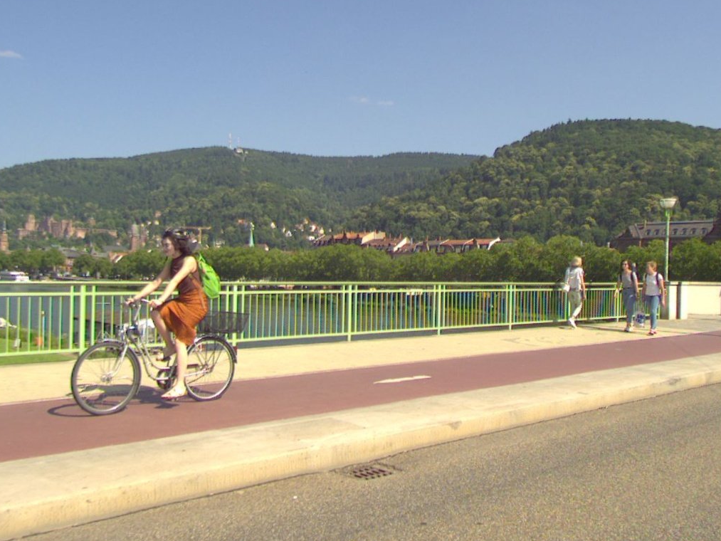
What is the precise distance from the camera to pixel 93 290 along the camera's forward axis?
9.60m

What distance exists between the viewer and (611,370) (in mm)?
10020

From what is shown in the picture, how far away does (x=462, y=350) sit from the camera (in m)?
11.8

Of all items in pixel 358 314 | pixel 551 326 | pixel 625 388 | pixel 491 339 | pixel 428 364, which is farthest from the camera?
pixel 551 326

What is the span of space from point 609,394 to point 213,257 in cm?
496

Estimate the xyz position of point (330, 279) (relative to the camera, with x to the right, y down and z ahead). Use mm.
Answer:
(-534, 158, 12472)

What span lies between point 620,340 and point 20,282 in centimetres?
1104

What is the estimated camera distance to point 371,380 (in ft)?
27.9

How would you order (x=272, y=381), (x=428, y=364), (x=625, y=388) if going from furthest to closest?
(x=428, y=364)
(x=625, y=388)
(x=272, y=381)

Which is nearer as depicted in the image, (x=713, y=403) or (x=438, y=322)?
(x=713, y=403)

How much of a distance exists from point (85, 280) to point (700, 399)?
817 cm

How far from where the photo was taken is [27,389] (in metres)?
7.30

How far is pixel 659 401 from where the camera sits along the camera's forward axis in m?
8.81

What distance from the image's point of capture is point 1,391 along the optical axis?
7.17 metres

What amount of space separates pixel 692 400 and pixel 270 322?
624cm

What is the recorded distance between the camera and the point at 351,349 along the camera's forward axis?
11.4 m

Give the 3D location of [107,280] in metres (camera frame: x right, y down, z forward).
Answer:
(-3.51, 0.14, 9.69)

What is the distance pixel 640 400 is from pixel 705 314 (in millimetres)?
16103

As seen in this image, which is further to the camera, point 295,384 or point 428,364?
point 428,364

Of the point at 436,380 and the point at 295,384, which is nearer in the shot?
the point at 295,384

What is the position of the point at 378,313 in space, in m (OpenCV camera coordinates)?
(0.32, 0.78, 13.29)

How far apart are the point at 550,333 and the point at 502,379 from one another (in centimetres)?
662

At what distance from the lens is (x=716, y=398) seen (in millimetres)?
9089
